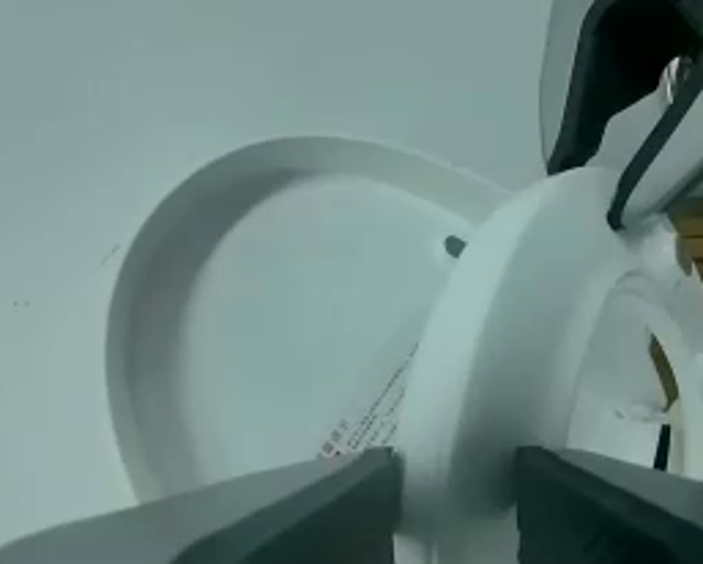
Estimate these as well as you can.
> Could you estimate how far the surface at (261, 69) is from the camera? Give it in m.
About 0.315 metres.
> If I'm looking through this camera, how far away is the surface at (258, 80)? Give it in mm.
About 314 millimetres.
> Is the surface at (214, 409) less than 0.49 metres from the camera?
Yes.
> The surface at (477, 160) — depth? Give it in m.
About 0.437 metres.
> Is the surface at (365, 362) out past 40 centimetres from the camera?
No.
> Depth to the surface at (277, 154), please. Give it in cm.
About 27.6 centimetres.
